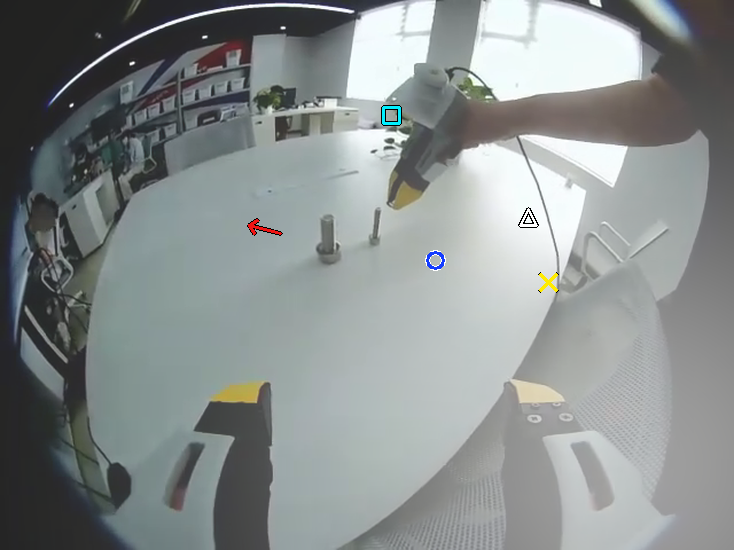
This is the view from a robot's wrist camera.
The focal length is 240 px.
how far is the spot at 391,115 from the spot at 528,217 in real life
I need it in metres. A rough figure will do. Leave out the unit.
3.11
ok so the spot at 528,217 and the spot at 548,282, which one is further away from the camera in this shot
spot at 528,217
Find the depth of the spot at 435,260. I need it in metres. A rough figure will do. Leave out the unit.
0.36
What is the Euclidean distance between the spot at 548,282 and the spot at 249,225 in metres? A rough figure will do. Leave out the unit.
0.55
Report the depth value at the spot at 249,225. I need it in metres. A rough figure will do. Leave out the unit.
0.39
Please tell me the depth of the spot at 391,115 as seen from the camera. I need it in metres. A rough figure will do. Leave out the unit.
2.81
